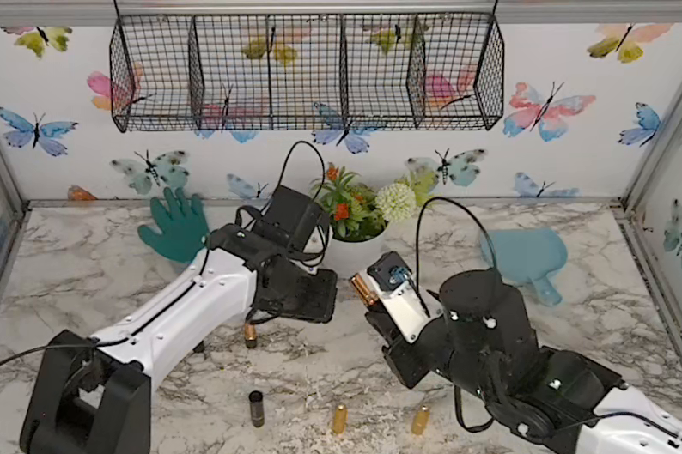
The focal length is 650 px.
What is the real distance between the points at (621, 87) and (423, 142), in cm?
33.2
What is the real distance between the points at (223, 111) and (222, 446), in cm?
56.3
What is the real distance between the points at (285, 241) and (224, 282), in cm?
12.4
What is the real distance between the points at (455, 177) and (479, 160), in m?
0.054
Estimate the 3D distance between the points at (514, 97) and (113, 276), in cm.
75.7
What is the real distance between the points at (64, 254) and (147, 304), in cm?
64.7
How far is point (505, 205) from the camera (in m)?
1.234
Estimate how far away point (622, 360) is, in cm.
101.8
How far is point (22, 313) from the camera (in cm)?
108.2
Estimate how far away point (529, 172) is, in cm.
123.3
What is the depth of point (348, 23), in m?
0.954
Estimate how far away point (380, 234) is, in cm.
103.5
